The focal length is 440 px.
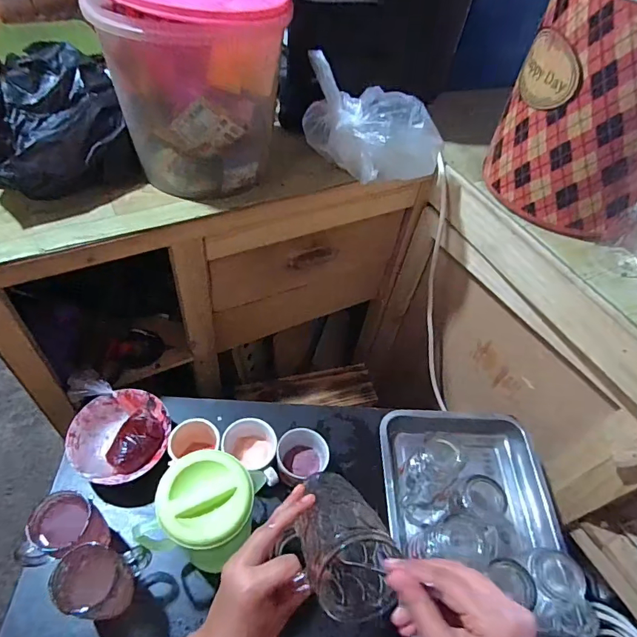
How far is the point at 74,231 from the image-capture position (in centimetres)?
62.0

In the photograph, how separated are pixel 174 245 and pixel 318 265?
0.306 m

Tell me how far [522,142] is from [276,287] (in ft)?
1.551

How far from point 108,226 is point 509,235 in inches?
24.62

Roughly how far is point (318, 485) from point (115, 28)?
56.0cm

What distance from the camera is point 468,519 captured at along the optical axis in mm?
597

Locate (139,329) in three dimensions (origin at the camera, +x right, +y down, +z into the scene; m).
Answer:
(-0.359, 0.023, 0.865)

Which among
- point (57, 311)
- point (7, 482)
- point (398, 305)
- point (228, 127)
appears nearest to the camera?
point (228, 127)

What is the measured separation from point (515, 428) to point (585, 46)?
559 mm

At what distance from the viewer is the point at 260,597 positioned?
34.7 centimetres

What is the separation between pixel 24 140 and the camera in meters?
0.590

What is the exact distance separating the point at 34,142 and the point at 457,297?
77.0 cm

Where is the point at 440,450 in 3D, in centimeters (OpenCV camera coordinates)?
(18.0, 19.7, 65.8)

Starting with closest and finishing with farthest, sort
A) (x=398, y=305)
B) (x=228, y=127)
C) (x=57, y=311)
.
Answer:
(x=228, y=127)
(x=57, y=311)
(x=398, y=305)

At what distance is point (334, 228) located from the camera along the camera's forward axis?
2.729 ft

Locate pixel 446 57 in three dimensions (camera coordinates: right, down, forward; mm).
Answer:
(216, -443, 793)

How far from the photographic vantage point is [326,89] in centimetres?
69.6

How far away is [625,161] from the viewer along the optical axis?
2.045 feet

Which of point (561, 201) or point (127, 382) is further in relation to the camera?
point (127, 382)

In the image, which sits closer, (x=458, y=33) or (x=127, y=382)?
(x=458, y=33)

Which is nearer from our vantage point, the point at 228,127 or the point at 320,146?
the point at 228,127

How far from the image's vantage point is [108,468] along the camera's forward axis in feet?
2.146

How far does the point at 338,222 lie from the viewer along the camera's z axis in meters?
0.814
